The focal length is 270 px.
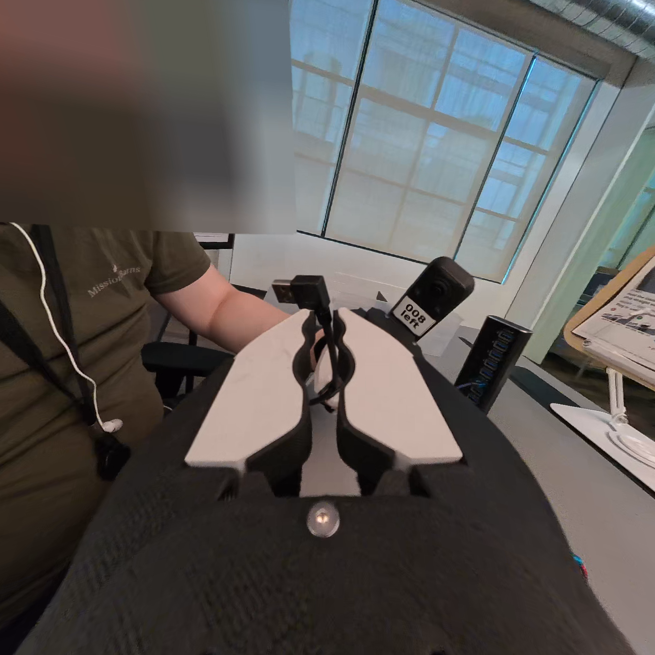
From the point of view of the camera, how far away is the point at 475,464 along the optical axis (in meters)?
0.063

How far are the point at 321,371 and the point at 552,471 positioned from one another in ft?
1.246

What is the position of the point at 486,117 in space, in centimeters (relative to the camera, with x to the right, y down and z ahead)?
(158.0, -208.0, 272.2)

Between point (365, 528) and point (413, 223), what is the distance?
335.0 cm

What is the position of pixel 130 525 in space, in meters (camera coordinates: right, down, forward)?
(-0.038, 0.038, 0.053)

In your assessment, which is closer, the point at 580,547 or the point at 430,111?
the point at 580,547

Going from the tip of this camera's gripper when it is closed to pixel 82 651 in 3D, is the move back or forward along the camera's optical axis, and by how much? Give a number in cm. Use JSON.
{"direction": "back", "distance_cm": 10.8}

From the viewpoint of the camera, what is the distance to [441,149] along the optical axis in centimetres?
279.8

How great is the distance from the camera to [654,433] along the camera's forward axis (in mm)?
2283

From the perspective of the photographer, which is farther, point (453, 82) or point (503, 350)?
point (453, 82)

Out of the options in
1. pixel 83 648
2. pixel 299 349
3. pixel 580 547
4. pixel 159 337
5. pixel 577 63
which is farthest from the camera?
pixel 577 63

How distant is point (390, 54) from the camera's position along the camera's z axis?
247.0cm

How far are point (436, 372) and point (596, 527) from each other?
38.2 cm

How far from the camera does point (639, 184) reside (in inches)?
103.61

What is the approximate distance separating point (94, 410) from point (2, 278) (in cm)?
13.4

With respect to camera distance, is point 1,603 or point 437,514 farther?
point 1,603

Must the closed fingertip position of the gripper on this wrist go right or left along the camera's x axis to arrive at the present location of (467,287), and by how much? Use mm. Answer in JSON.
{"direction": "right", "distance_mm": 122}

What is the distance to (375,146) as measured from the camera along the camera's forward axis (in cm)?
273.5

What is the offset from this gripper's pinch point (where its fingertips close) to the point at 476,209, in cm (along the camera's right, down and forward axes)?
(164.1, -129.8, 288.9)

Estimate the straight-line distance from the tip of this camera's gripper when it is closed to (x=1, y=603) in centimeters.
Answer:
33.9

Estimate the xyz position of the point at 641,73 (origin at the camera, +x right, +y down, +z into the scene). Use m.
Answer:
(2.844, -2.299, 2.491)

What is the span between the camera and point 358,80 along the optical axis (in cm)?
252.2

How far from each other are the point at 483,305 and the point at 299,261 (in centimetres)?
230.7

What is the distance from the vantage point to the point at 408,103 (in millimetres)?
2624

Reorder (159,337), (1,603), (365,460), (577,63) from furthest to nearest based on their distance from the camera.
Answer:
(577,63) → (159,337) → (1,603) → (365,460)

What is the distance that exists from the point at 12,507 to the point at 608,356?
0.733 meters

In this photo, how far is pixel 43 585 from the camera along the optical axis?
0.756ft
